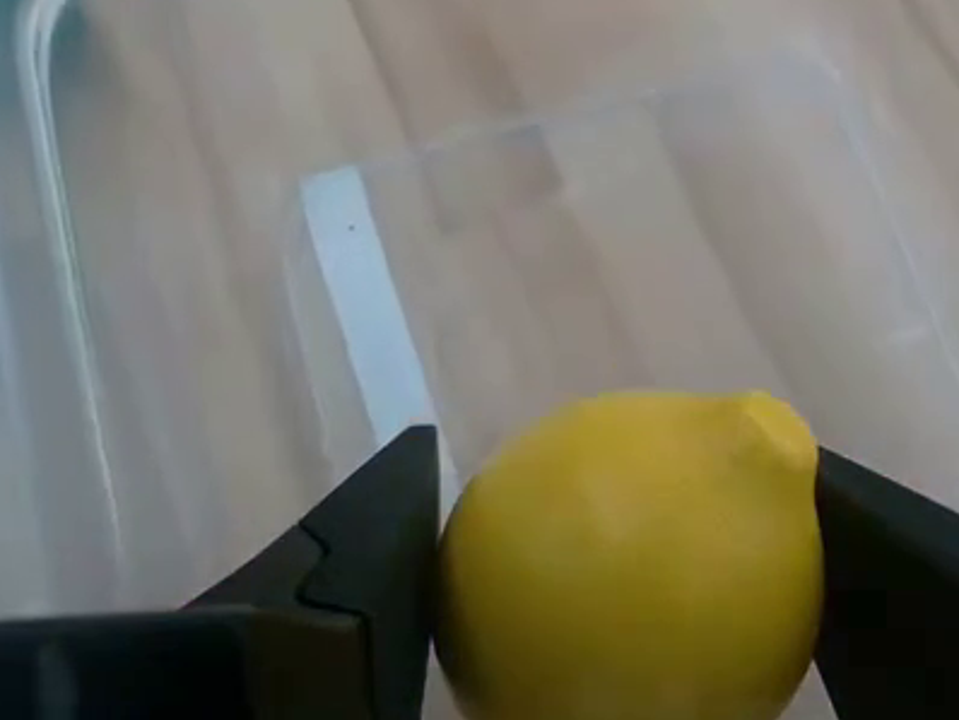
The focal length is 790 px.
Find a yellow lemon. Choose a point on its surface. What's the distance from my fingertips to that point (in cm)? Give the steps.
Where the fingertips would meet: at (610, 471), depth ≈ 10.9 cm
Yellow lemon: at (632, 550), depth ≈ 7.9 cm
Ahead = object depth - fingertip depth = 7.9 - 10.9 = -3.0 cm
Right of the fingertips ≈ -0.1 cm
Down from the fingertips ≈ 0.3 cm
Straight-line distance = sqrt(ahead^2 + right^2 + down^2) = sqrt((-3.0)^2 + (-0.1)^2 + 0.3^2) = 3.0 cm
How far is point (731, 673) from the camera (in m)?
0.079
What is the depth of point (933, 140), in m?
0.165
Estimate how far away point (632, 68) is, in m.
0.166
